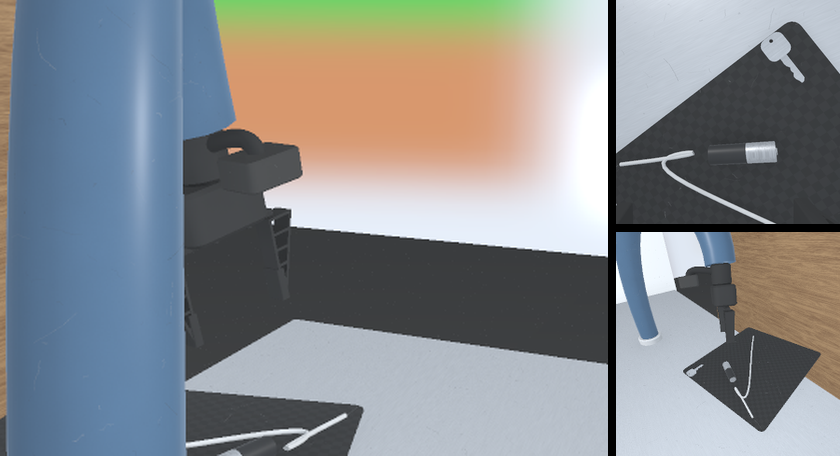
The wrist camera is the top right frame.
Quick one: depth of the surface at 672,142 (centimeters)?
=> About 27.4 centimeters from the camera.
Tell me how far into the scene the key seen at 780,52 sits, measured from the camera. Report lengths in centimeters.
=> Depth: 24.1 centimeters.
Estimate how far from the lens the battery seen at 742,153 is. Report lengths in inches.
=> Roughly 9.4 inches.
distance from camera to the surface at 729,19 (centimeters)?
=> Roughly 25.3 centimeters from the viewpoint.
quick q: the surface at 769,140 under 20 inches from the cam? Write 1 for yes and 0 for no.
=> 1
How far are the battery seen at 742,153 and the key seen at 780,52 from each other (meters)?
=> roughly 0.111 meters
